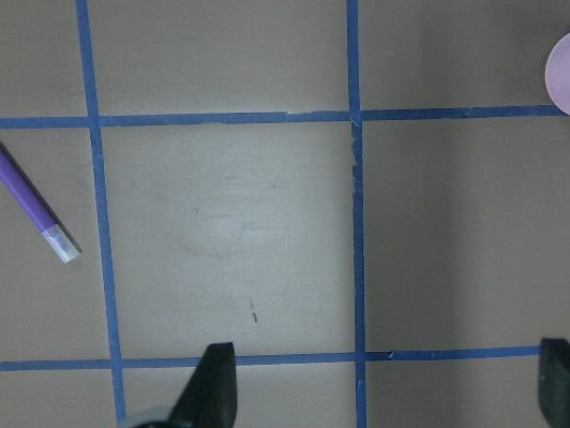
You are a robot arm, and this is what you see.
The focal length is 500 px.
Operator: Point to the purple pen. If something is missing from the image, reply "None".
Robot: (38, 205)
